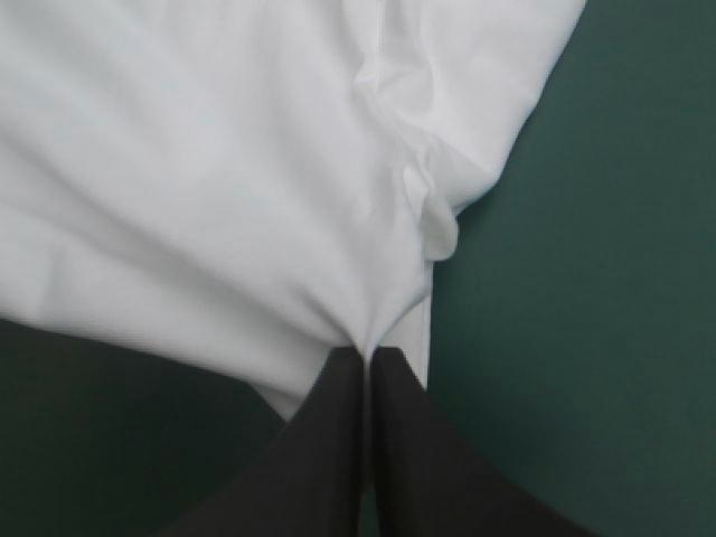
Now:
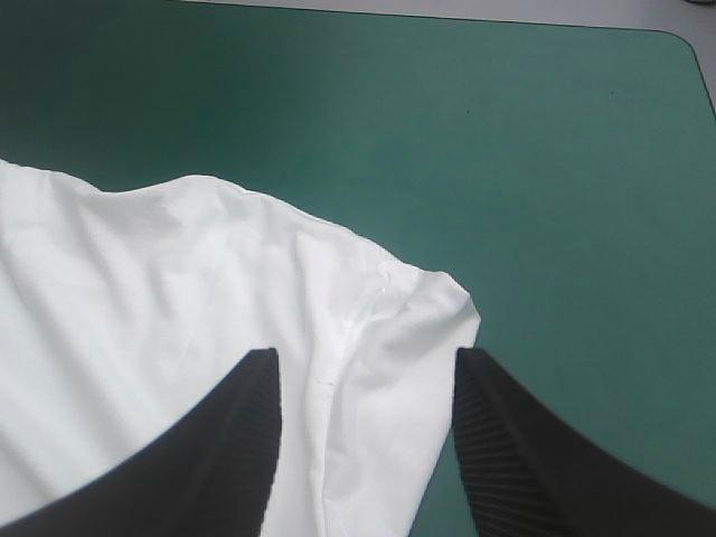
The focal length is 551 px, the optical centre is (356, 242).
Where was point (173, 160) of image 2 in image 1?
out of view
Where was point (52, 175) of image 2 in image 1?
out of view
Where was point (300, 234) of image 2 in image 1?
out of view
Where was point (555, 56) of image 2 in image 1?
out of view
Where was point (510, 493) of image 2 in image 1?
on the gripper
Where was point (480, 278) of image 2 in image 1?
out of view
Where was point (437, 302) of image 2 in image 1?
out of view
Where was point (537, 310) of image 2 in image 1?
out of view
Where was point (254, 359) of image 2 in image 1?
on the gripper
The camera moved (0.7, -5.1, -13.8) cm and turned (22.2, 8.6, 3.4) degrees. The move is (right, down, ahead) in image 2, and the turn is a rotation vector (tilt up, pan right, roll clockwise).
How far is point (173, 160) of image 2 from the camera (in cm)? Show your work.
Match in image 1: out of view, so can't triangulate
Depth by eye ≈ 49.4 cm
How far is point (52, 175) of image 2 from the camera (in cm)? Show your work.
Match in image 1: out of view, so can't triangulate
Depth by eye ≈ 46.7 cm
